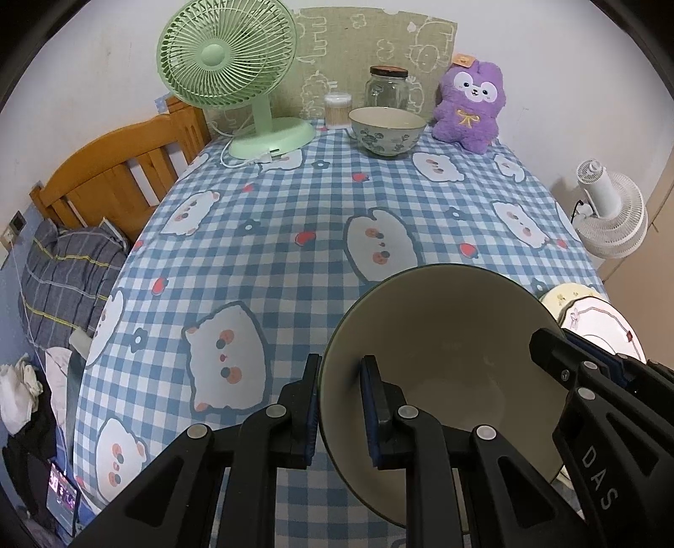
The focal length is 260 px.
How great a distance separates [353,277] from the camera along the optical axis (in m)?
0.250

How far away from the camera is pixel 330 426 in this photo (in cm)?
8.7

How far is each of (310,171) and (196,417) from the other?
0.350 meters

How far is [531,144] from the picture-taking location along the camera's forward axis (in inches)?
18.56

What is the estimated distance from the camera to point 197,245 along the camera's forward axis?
0.920 ft

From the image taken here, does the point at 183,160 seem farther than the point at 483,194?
Yes

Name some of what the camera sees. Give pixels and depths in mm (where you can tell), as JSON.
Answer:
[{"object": "glass jar", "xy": [388, 87]}, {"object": "checked table", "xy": [295, 202], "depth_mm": 315}, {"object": "purple plush toy", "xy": [470, 106], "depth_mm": 350}, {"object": "large grey-green bowl", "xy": [442, 350], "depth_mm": 137}, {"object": "green desk fan", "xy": [236, 68]}, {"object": "small cotton-swab pot", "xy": [337, 110], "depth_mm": 408}]

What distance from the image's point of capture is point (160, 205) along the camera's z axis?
1.106ft

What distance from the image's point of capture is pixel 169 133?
0.435 m

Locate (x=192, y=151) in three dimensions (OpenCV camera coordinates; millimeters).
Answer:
(-360, -349, 484)

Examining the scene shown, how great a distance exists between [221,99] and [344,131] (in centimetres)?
24.8

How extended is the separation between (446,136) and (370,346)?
0.494m

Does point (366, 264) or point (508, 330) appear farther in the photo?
point (366, 264)

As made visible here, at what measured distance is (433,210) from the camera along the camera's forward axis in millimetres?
306

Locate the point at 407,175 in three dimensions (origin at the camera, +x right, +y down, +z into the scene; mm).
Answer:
(101, -178, 352)

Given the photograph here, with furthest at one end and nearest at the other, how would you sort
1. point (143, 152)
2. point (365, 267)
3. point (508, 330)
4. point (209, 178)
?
point (143, 152) > point (209, 178) > point (365, 267) > point (508, 330)

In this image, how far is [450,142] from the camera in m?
0.430

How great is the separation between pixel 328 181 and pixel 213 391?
0.982 feet
